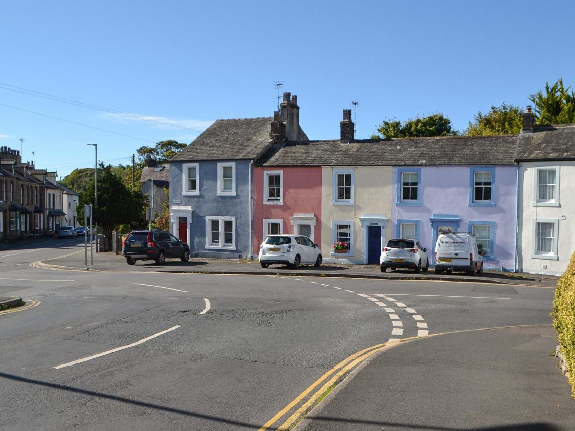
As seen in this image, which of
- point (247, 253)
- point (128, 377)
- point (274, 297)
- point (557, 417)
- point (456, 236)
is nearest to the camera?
point (557, 417)

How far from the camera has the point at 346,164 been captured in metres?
35.4

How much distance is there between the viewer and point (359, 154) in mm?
35971

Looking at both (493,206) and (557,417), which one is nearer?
(557,417)

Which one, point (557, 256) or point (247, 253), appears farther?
point (247, 253)

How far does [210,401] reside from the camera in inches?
298

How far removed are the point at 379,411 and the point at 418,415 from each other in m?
0.46

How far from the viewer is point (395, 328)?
43.6 ft

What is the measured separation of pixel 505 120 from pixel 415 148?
25352 millimetres

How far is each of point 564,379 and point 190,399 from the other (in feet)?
16.6

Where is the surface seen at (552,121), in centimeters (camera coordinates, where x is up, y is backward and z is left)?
(828, -5285, -2328)

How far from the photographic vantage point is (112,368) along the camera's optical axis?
364 inches

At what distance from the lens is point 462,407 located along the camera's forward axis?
23.2 ft

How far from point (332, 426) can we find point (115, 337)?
21.6ft

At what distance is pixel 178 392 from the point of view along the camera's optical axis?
7.96 meters

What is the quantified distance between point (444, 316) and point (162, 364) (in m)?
8.05

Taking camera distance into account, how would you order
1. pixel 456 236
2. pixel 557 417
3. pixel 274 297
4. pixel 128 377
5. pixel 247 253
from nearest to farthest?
pixel 557 417 → pixel 128 377 → pixel 274 297 → pixel 456 236 → pixel 247 253

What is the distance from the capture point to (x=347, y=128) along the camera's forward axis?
3739 centimetres

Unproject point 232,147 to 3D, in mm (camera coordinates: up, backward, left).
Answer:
(4499, -39652, 3642)

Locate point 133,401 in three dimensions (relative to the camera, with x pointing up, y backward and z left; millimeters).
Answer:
(-2360, -7537, 1951)

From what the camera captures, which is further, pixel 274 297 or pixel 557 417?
pixel 274 297

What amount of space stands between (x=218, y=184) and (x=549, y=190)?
64.5 feet

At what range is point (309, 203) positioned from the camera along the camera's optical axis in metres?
36.5
